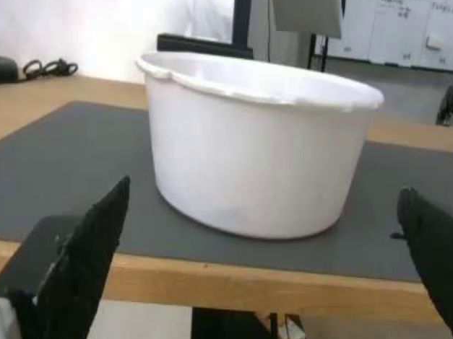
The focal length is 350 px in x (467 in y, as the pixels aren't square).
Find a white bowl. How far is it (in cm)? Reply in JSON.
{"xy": [258, 141], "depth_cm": 27.0}
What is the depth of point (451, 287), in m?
0.100
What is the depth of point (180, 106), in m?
0.272
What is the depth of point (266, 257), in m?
0.295
